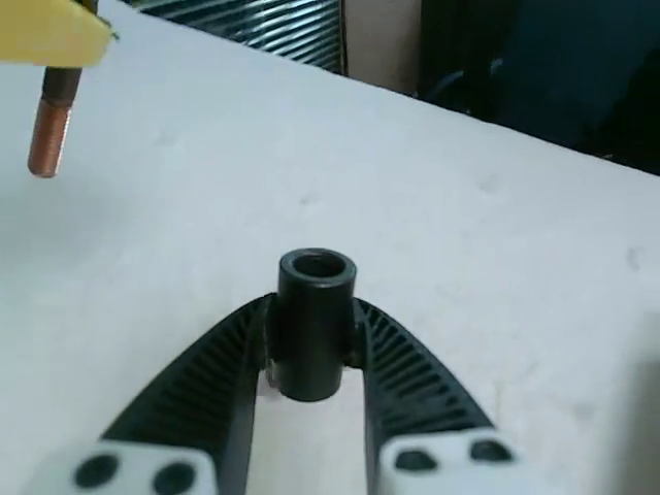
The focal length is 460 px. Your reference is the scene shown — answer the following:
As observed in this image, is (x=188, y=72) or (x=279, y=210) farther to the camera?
(x=188, y=72)

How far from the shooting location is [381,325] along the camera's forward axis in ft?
0.408

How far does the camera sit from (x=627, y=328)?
27.0 centimetres

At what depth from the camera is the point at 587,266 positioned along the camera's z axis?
312mm

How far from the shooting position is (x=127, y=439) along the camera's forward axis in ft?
0.266

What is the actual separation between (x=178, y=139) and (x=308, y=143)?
0.122m

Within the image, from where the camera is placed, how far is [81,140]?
42.9cm

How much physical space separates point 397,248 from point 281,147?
6.82 inches

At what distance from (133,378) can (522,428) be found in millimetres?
190

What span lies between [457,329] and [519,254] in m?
0.089

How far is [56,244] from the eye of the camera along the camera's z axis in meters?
0.314

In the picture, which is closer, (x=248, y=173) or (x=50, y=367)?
(x=50, y=367)

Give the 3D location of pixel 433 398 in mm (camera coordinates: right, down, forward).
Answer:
(19, 30, 94)

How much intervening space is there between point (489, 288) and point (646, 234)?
0.144m

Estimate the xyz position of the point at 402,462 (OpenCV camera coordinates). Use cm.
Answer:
(1.0, 3.5, 7.7)

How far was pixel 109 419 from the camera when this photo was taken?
0.713 feet

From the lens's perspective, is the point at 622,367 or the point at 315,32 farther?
the point at 315,32

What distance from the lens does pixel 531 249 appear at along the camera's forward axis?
0.325 meters

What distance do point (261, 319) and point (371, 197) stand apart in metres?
0.260

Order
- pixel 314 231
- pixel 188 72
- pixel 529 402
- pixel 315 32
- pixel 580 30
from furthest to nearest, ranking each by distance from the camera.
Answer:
pixel 315 32
pixel 188 72
pixel 580 30
pixel 314 231
pixel 529 402

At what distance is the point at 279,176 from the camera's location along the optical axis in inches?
15.43

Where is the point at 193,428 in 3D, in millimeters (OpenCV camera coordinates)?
(-27, 33, 85)

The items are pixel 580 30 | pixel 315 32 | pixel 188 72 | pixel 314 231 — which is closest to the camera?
pixel 314 231
